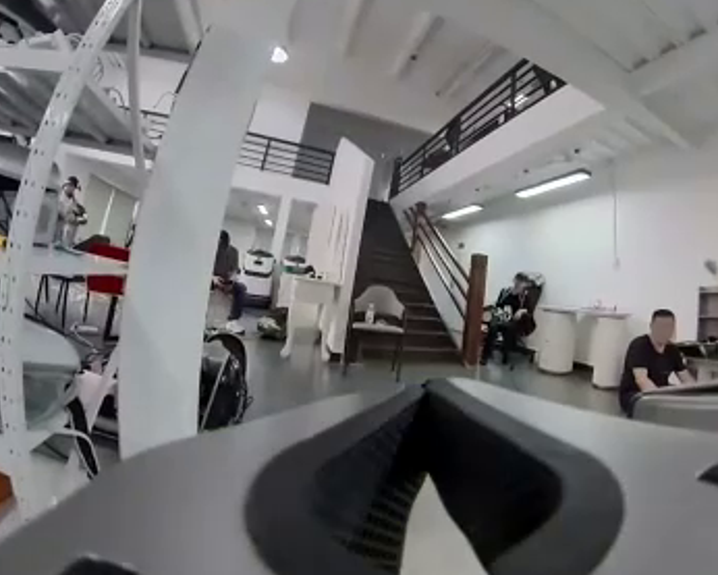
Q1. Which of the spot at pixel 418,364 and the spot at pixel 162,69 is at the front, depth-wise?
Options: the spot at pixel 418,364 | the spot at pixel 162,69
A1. the spot at pixel 418,364

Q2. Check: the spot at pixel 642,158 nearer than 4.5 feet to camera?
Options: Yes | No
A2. No

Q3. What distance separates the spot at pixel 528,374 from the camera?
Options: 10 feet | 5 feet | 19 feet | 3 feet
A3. 10 feet

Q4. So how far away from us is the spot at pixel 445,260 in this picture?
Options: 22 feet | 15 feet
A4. 15 feet

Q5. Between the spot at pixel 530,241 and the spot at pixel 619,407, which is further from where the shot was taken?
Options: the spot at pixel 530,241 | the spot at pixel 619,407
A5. the spot at pixel 530,241

